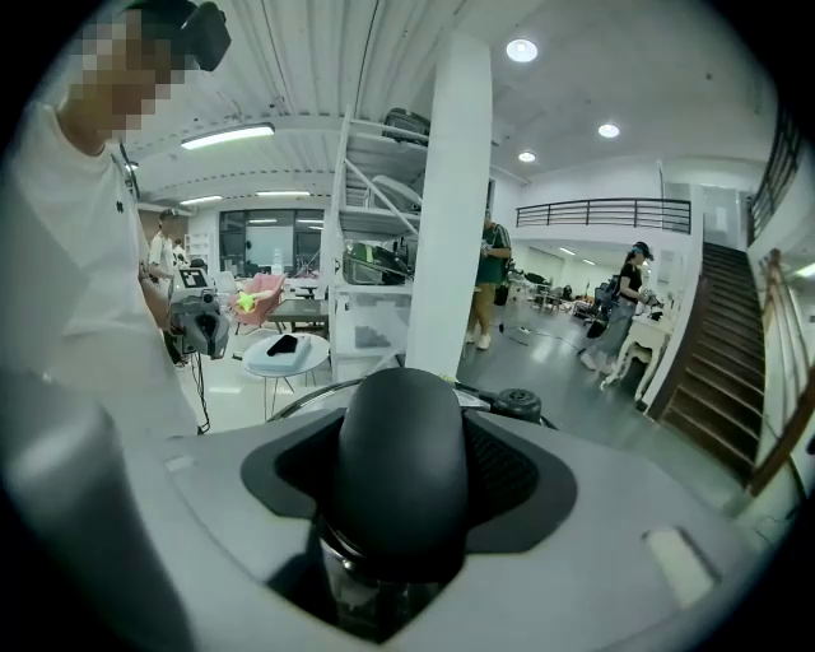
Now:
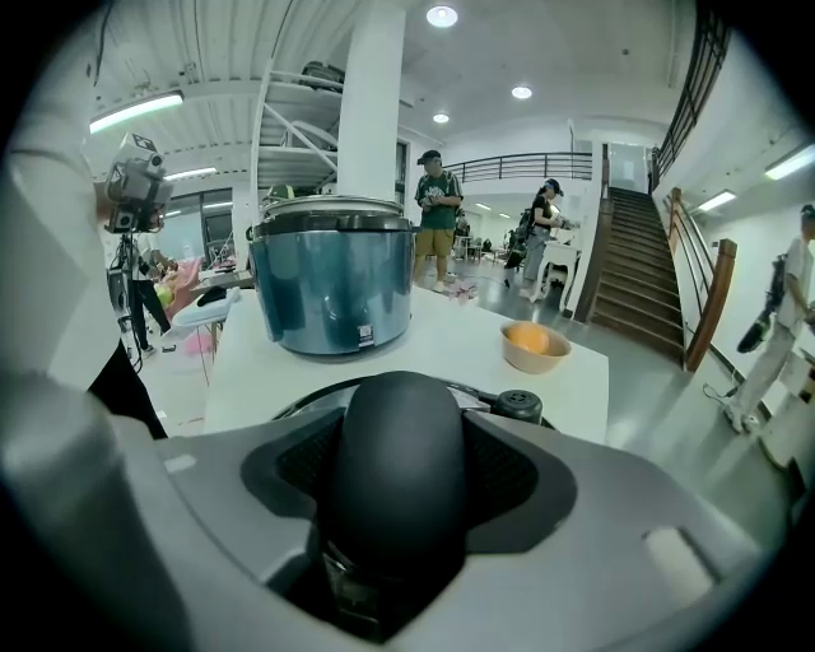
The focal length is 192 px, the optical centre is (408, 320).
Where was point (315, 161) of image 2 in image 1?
[396, 219]
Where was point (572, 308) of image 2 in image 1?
[648, 401]
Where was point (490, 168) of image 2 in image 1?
[577, 212]
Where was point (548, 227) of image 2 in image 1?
[633, 300]
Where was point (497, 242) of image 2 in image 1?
[578, 290]
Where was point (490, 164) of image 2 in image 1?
[577, 208]
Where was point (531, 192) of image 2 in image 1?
[618, 244]
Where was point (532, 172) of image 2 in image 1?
[621, 219]
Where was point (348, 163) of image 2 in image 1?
[429, 234]
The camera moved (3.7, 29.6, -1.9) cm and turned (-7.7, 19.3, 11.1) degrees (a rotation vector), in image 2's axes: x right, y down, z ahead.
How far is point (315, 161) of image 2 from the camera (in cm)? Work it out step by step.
In image 1: (396, 219)
Lens distortion: too large to triangulate
Depth ≈ 92.9 cm
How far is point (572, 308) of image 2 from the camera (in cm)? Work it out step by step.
In image 1: (648, 401)
Lens distortion: too large to triangulate
Depth ≈ 170.9 cm
